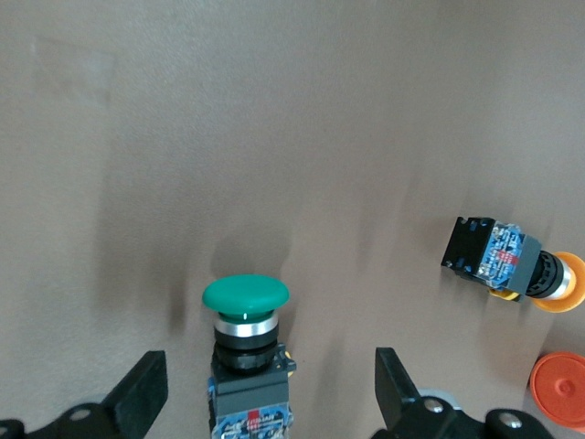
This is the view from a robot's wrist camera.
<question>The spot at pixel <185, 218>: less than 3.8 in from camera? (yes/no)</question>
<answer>No.</answer>
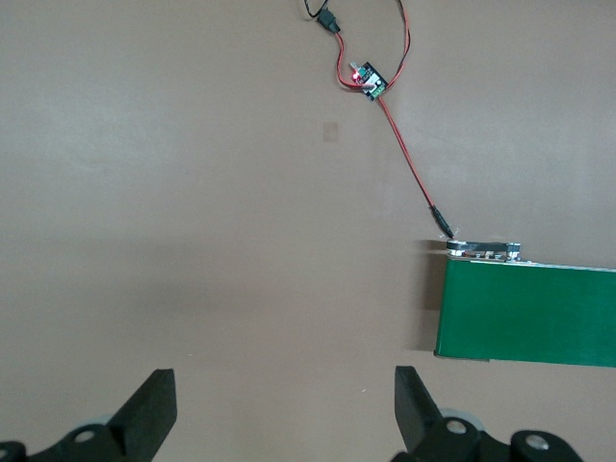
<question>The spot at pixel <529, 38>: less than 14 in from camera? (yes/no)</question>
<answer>No.</answer>
